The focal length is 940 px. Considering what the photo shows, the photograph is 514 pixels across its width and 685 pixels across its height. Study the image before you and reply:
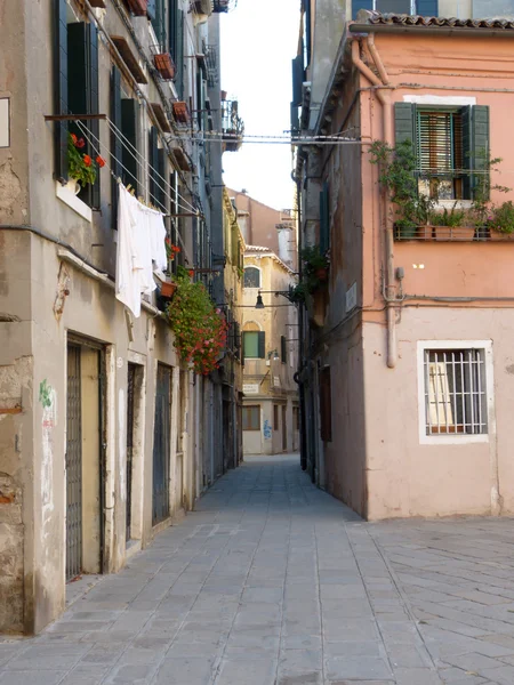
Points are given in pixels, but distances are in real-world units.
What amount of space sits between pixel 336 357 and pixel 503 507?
449cm

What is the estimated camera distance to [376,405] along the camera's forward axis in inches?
509

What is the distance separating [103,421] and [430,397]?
551 centimetres

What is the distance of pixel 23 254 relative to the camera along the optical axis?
679 centimetres

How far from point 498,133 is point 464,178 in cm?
80

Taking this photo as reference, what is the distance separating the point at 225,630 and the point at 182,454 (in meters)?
8.49

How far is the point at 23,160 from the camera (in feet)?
22.4

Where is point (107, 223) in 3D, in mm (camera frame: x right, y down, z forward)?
(-1503, -1204, 9469)

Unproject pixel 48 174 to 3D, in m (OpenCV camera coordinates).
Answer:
(-1.62, -1.31, 7.30)

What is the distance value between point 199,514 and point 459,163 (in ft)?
22.2

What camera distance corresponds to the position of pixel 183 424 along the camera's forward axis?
50.7 ft

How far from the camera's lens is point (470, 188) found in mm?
13227

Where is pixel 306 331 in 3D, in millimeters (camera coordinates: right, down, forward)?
(1306, -285, 24688)

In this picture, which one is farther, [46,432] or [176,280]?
[176,280]

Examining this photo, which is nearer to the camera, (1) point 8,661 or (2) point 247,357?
(1) point 8,661

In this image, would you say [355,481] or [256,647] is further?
[355,481]

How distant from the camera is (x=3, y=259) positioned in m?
6.77

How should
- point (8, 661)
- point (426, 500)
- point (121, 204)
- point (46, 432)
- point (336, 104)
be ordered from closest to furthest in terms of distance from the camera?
point (8, 661)
point (46, 432)
point (121, 204)
point (426, 500)
point (336, 104)

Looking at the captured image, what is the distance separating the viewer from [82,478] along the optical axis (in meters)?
9.17

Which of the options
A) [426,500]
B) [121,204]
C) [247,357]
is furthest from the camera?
[247,357]

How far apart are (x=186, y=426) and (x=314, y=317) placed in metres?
4.05

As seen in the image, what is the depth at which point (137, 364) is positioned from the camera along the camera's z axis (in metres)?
11.5

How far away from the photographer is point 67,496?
28.7 ft
